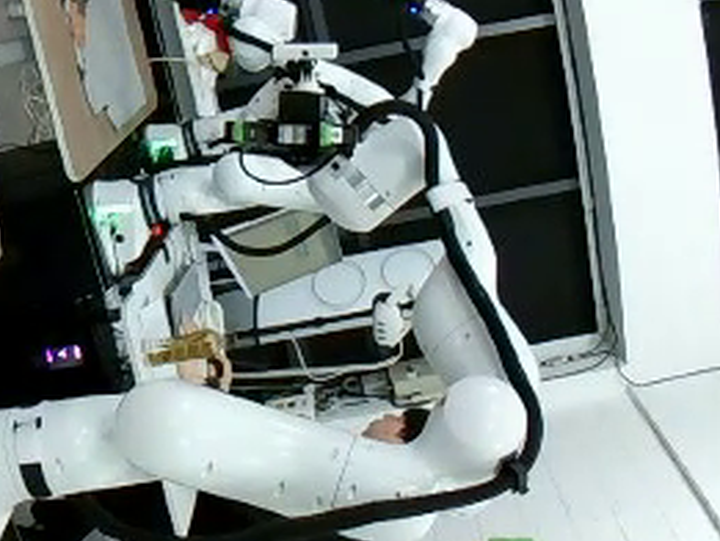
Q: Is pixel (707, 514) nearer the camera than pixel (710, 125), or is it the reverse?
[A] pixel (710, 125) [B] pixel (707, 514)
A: B
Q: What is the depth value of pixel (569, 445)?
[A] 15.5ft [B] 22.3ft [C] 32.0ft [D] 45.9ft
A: A
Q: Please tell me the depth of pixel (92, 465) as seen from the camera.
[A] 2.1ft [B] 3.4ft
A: B
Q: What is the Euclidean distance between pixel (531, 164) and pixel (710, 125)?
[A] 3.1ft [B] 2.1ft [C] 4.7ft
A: A
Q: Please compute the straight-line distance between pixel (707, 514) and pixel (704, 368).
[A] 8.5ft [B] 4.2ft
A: B
